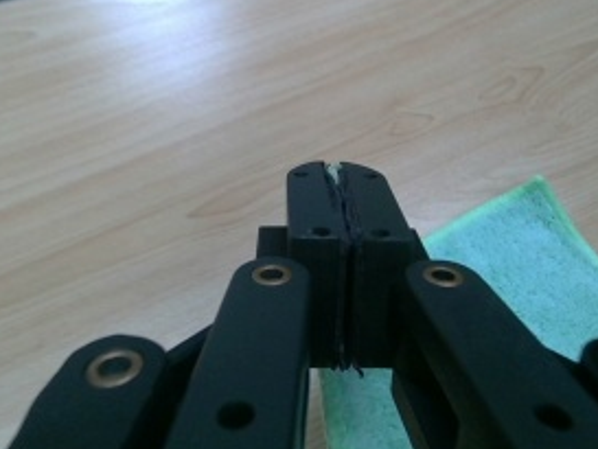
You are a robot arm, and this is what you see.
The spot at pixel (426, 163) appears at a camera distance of 26.8cm.
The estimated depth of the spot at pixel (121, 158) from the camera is 25.4cm.
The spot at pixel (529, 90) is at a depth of 30.6cm.
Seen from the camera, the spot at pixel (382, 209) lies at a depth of 9.8cm.
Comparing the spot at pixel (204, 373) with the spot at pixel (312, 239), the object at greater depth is the spot at pixel (312, 239).
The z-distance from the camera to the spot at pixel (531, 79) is 31.1cm.
